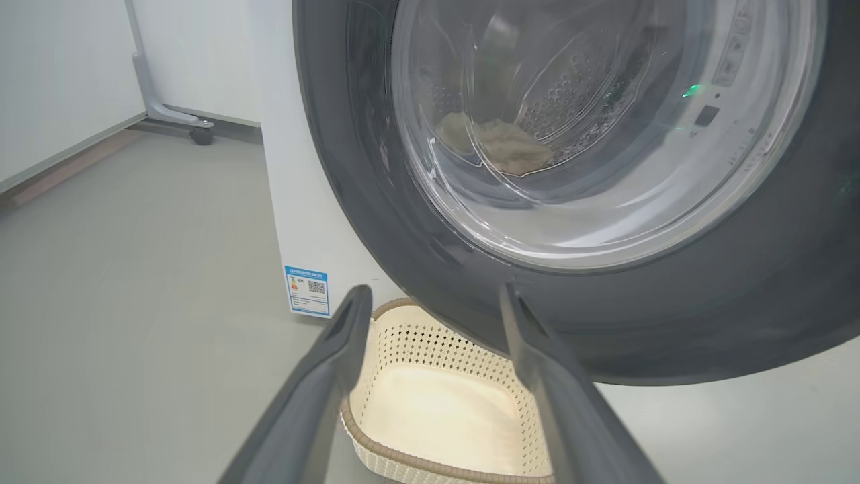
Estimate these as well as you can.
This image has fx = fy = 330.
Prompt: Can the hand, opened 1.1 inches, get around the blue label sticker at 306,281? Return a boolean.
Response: false

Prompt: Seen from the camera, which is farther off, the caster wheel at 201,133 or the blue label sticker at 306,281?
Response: the caster wheel

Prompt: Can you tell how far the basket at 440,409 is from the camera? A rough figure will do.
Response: ~0.46 meters

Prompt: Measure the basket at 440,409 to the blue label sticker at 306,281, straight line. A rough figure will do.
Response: ~0.26 meters

